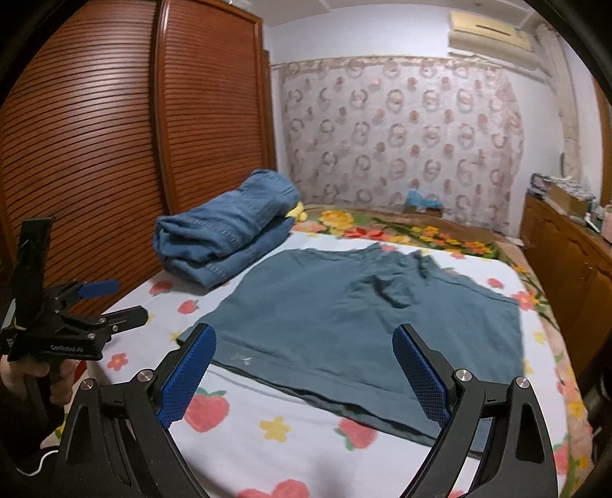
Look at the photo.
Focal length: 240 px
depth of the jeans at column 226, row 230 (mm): 289
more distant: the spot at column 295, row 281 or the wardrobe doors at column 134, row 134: wardrobe doors at column 134, row 134
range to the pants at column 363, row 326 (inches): 9
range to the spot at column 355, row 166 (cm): 190
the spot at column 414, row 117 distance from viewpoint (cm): 150
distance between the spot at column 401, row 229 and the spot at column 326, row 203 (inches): 44
